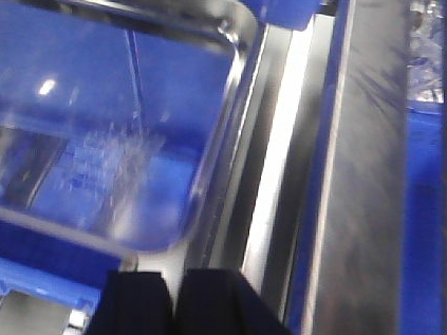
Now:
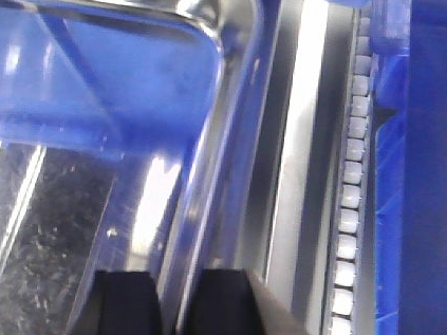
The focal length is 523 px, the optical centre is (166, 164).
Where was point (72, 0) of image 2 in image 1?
[149, 18]
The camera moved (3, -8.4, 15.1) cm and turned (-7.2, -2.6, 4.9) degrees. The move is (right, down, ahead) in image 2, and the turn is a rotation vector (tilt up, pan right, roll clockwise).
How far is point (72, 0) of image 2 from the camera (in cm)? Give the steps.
In image 1: (149, 18)
Lens distortion: small
Without the rotation = (149, 18) rotated by (7.2, 2.6, -4.9) degrees = (157, -54)
Shift in x = 157 - 72 = 85 px
Pixels from centre = 157 - 166 = -9 px
Depth = (focal length × move right - pixels from centre × move ahead) / shift = (523 × 3 - (-9) × 15.1) / 85 = (1569 - (-135.9)) / 85 = 1704.9 / 85 = 20.1 cm
